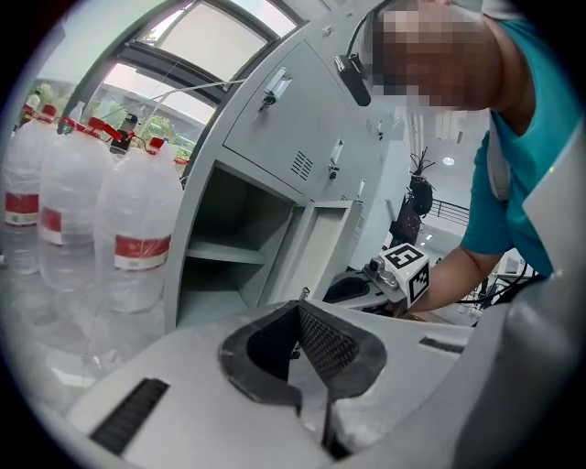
Query: How far from the camera would you say pixel [351, 169] is in metres?
Result: 0.546 meters.
Query: how far is it pixel [351, 169] to pixel [302, 182]
Measure in metres.
Result: 0.298 meters.
Query: whats closer to the camera pixel [298, 315] or pixel [302, 182]
Result: Pixel [298, 315].
Query: Please report the distance between the lens and pixel [319, 343]. Measure in metres.
Result: 0.077 meters.
Query: What's the depth of pixel [367, 287] in this frame in metres?
Result: 0.204 meters.
Query: From the camera's point of view, is pixel [243, 321] more than 0.2 meters away? (Y/N)
Result: N.
